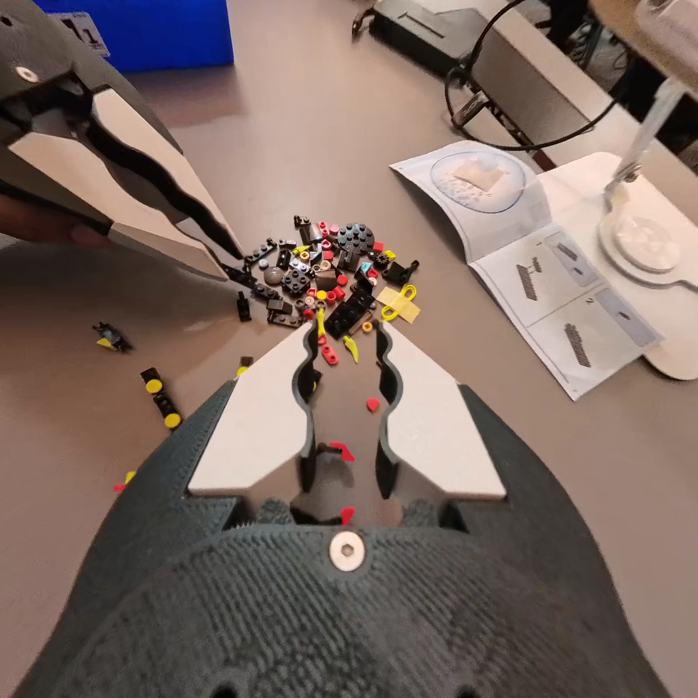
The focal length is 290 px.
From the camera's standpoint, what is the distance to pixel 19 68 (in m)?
0.126

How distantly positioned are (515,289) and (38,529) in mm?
356

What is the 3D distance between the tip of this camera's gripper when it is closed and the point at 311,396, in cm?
7.3

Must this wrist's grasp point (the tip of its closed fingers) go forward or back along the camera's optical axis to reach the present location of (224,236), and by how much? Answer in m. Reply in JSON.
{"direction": "forward", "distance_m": 0.038}

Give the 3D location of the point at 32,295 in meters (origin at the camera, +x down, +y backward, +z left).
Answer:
(-0.037, -0.205, 0.221)

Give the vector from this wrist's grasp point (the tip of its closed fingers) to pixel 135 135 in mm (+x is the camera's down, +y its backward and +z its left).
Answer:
(-101, -6, 116)

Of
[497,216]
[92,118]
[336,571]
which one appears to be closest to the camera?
[336,571]

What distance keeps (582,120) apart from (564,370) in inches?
12.94

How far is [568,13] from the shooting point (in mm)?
1444

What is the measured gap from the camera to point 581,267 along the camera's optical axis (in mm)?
261

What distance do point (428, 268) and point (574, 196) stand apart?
185mm

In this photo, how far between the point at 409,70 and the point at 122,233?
38.0 cm

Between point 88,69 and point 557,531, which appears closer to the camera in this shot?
point 557,531

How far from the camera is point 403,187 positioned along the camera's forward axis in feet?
0.916

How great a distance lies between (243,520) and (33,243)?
28.6cm

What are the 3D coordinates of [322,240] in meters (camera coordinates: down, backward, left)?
(-0.091, -0.244, 0.022)

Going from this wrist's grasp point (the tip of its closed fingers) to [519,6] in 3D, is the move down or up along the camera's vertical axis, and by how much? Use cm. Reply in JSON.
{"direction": "up", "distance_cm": 212.6}

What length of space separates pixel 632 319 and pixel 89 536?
41.3cm

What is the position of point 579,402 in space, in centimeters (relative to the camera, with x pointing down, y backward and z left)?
(4.1, -22.3, -17.5)

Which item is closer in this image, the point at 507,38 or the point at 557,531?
the point at 557,531

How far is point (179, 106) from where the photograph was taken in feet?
0.926

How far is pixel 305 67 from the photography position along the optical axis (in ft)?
1.064

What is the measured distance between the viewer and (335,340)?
219 millimetres

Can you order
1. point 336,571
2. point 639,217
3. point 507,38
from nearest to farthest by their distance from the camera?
point 336,571
point 639,217
point 507,38

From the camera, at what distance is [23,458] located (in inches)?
6.75

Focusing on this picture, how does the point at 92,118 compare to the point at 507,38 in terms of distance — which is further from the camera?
the point at 507,38

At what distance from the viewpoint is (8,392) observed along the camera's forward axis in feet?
0.597
